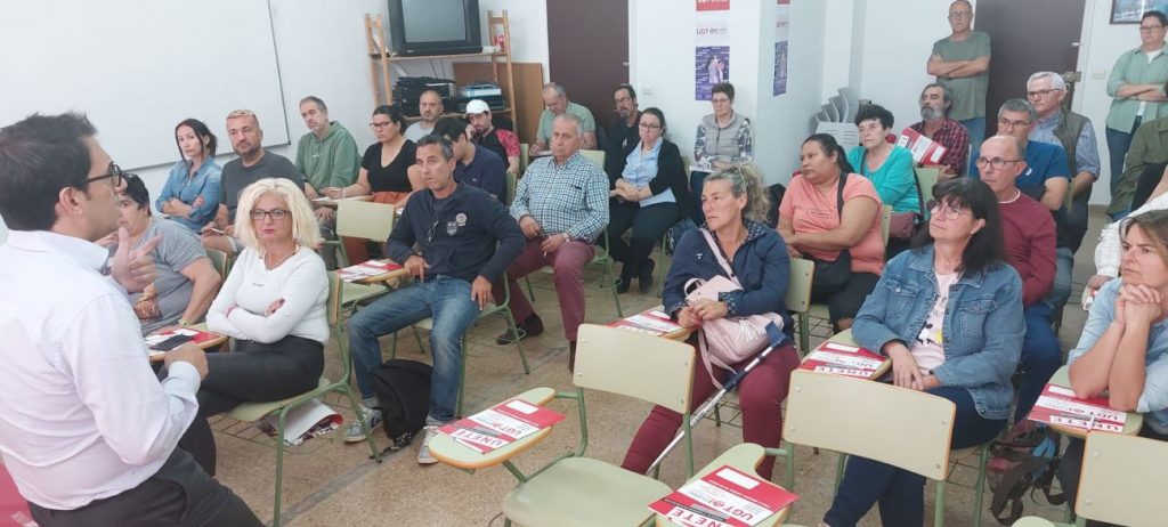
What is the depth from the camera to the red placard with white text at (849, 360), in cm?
249.0
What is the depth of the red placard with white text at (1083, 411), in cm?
208.2
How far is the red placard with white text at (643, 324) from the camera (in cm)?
285.2
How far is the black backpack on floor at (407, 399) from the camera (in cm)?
325.0
